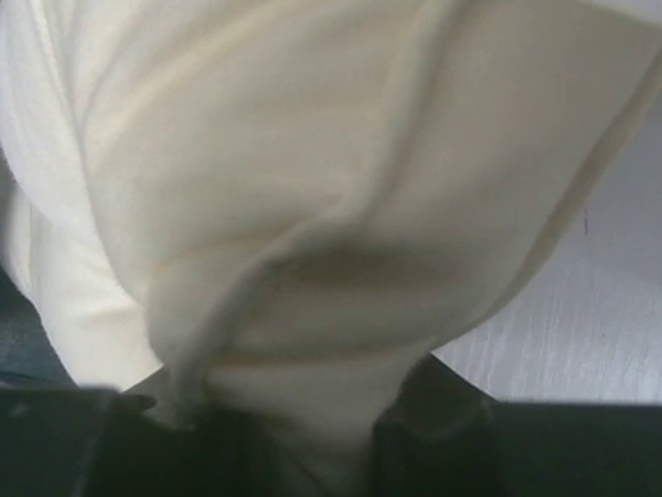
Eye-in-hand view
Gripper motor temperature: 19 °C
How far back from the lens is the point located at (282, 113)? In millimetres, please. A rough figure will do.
About 93 mm from the camera.
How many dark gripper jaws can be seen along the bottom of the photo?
There are two dark gripper jaws.
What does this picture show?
A close view of creased cream-coloured fabric bunched between the dark jaws of a gripper, with a pale surface to the right.
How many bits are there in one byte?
There are eight bits in one byte.
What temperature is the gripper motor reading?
The gripper motor is reading 19 °C.
